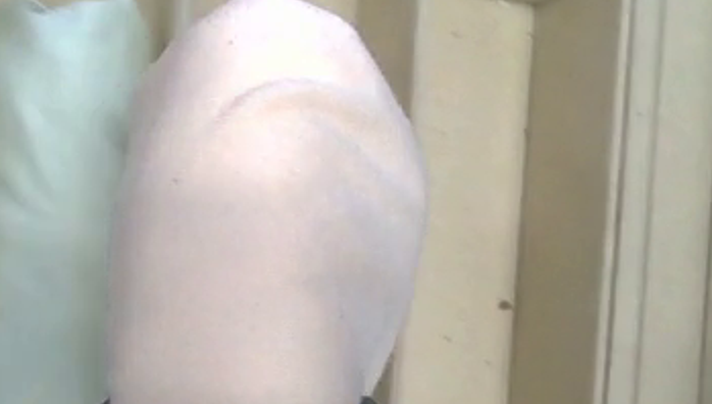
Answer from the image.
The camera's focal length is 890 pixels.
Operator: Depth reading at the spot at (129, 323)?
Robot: around 11.2 centimetres
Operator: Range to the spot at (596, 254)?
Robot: around 24.5 centimetres
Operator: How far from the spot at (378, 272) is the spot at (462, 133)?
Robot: around 15.3 centimetres
